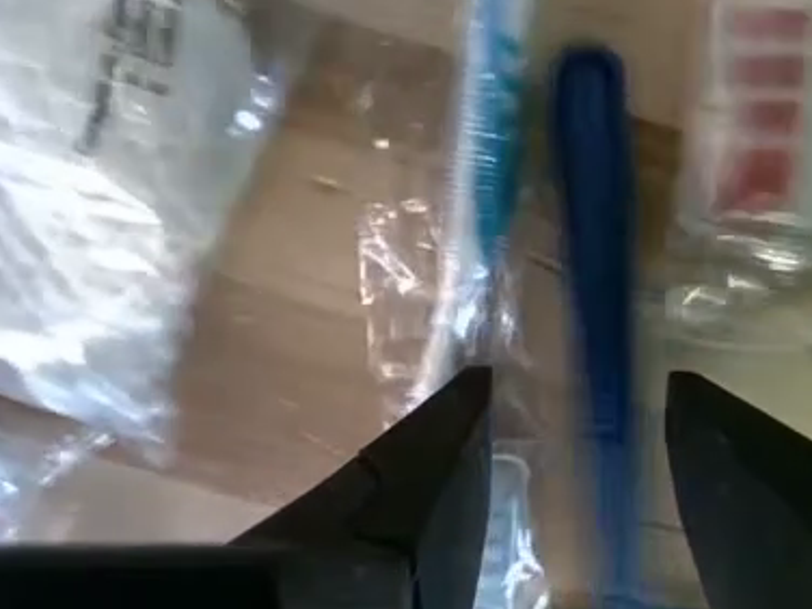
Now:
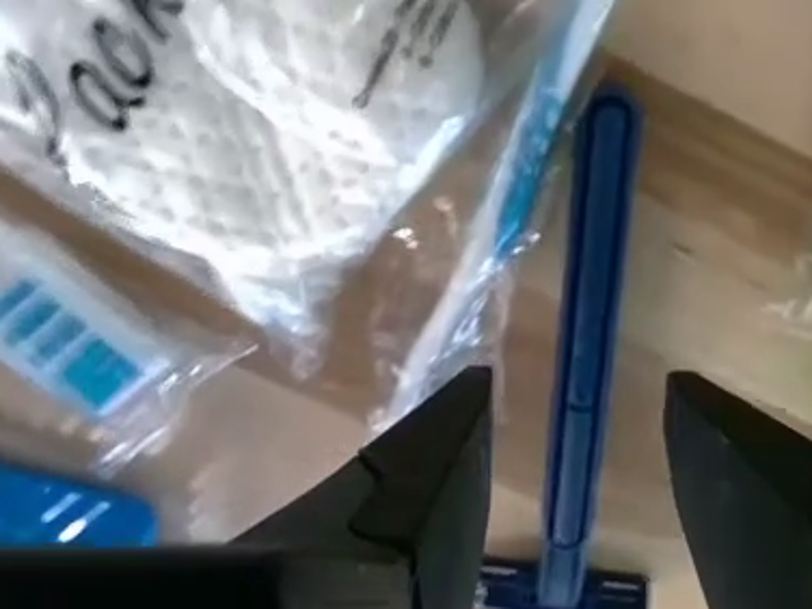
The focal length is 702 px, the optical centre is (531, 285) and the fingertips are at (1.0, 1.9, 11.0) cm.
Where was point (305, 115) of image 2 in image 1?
[32, 171]
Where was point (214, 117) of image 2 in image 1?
out of view
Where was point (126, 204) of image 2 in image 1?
out of view
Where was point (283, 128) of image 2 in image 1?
[14, 189]
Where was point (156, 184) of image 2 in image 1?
out of view
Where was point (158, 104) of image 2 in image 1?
out of view
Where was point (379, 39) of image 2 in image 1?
[94, 67]
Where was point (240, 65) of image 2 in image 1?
out of view
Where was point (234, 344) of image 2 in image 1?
[72, 438]
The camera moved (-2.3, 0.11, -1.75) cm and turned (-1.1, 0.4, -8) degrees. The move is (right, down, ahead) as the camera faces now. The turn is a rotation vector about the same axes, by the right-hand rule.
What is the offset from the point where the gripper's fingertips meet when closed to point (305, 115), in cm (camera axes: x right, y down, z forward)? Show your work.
In image 1: (32, 171)
Lens distortion: small
Corrected for the turn = (32, 171) rotated by (1.1, -0.4, 8) degrees = (44, 87)
Disparity in x = 44 − 305 = -261 px
Pixels from centre = 44 − 531 = -487 px
Depth = (focal length × move right − pixels from centre × move ahead) / disparity = (702 × (-2.3) − (-487) × (-1.75)) / (-261) = (-1614.6 − 852.25) / (-261) = -2466.85 / (-261) = 9.5 cm
Right of the camera = (x − centre x) × depth / focal length = (305 − 531) × 9.5 / 702 = -3.1 cm
Down from the camera = (y − centre y) × depth / focal length = (115 − 285) × 9.5 / 702 = -2.3 cm
From the fingertips = (right, down, depth) − fingertips = (-3.1, -2.3, 9.5) − (1.0, 1.9, 11.0) = (-4.1, -4.2, -1.5) cm
If I closed now, would that point be between the fingertips? no
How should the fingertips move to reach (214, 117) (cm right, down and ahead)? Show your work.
In image 1: out of view, so can't triangulate
Depth ≈ 9.3 cm
Right of the camera = (x − centre x) × depth / focal length = (214 − 531) × 9.3 / 702 = -4.2 cm
Down from the camera = (y − centre y) × depth / focal length = (117 − 285) × 9.3 / 702 = -2.2 cm
From the fingertips = (right, down, depth) − fingertips = (-4.2, -2.2, 9.3) − (1.0, 1.9, 11.0) = (-5.2, -4.1, -1.7) cm
If I closed now, would that point be between the fingertips? no
